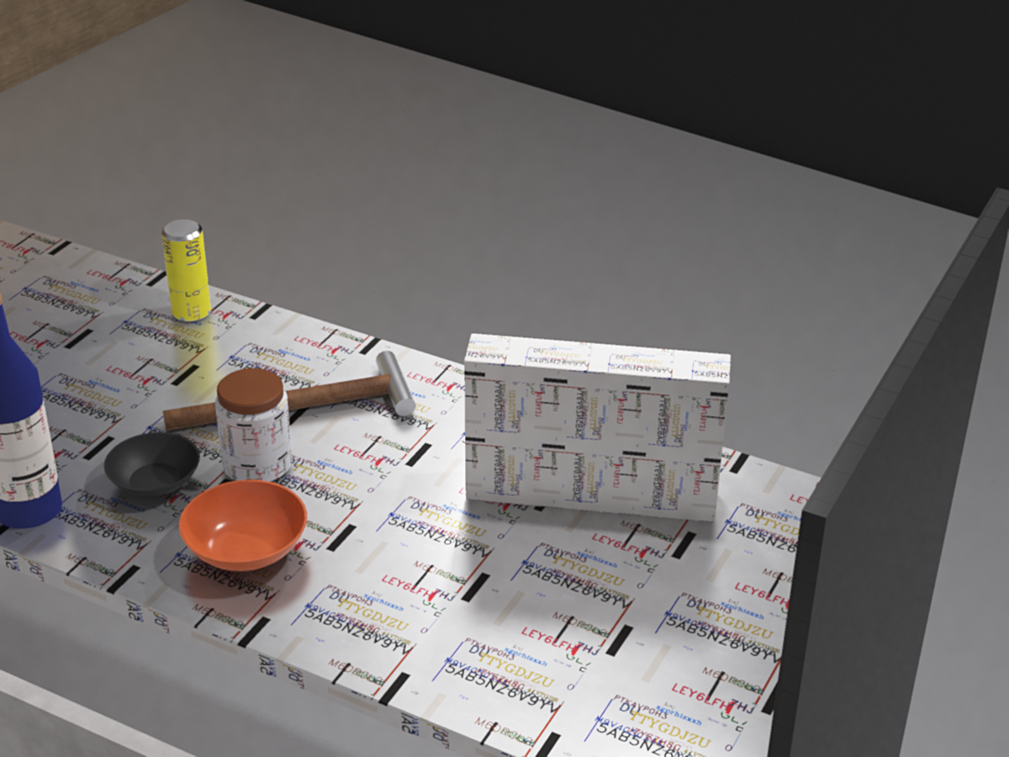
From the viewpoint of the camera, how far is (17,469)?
1906 mm

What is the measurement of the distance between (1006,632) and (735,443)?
2.372ft

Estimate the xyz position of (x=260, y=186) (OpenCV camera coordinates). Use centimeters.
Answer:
(-65.0, -51.1, 453.1)

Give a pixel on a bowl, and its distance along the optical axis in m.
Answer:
(243, 524), 1.957 m

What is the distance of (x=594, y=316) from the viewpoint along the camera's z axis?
13.223 ft

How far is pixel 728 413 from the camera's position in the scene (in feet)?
12.21

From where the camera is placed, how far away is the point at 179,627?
1.84m

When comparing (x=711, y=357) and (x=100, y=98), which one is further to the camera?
(x=100, y=98)

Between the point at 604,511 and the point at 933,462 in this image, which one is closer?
the point at 933,462

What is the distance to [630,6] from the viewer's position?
4703mm

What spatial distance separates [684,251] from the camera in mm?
4273

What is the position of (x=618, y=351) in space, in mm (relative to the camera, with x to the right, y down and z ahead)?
(127, -31, 1905)

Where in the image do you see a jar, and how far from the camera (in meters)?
(253, 425), 1.966 meters

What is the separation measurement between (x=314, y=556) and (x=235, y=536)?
9.6 cm

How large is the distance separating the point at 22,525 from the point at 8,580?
1.39 m

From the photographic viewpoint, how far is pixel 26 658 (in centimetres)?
309.8

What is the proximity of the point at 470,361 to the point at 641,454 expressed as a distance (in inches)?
8.84

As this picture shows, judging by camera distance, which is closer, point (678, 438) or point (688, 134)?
point (678, 438)

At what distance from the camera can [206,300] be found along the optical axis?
2.30m
